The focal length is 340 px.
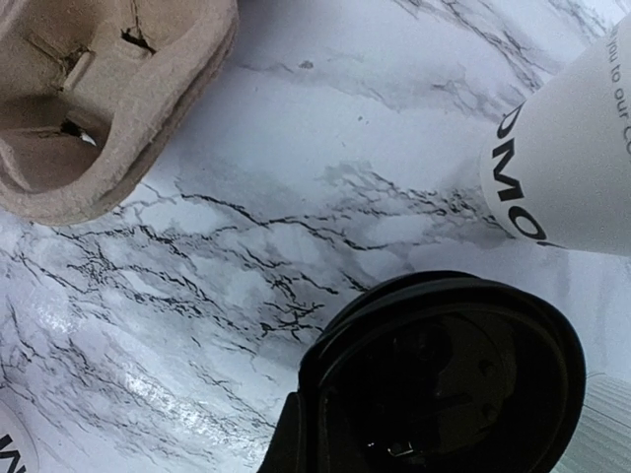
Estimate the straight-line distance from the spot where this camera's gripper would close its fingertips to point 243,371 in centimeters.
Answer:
4.5

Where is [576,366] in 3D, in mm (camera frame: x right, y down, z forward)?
(80, 39, 74)

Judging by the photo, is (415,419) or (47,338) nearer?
(415,419)

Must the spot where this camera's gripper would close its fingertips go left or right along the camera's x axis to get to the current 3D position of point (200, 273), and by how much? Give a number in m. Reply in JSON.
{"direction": "left", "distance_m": 0.043}

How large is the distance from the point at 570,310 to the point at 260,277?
16.4cm

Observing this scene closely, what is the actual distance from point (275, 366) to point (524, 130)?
0.133 meters

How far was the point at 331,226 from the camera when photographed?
0.135 meters

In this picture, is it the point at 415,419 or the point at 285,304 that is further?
the point at 285,304

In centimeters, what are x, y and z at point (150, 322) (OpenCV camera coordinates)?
(-6.5, 3.7, 12.7)

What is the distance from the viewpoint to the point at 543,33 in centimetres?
15.1

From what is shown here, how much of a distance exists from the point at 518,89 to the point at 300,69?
11.6cm

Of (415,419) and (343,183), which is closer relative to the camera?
(415,419)

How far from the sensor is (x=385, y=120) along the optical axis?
13.9cm

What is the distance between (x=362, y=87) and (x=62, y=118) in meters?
0.132

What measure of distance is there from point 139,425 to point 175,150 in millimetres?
123

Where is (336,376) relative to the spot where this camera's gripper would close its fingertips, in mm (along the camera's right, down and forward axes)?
(8, -9, 3)

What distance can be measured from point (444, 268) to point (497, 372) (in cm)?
5.8

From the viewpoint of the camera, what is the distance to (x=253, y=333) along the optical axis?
131 millimetres

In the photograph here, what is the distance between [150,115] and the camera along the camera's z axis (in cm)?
7.8

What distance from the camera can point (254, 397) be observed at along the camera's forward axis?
0.130 meters

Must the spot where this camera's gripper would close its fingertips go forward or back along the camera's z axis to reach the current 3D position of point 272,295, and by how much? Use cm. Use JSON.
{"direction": "forward", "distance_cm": 3.8}

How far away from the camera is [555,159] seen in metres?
0.086

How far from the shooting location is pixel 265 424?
0.129 metres

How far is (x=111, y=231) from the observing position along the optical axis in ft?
0.418

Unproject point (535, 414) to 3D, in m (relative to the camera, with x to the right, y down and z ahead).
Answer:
(0.070, 0.055, 0.077)
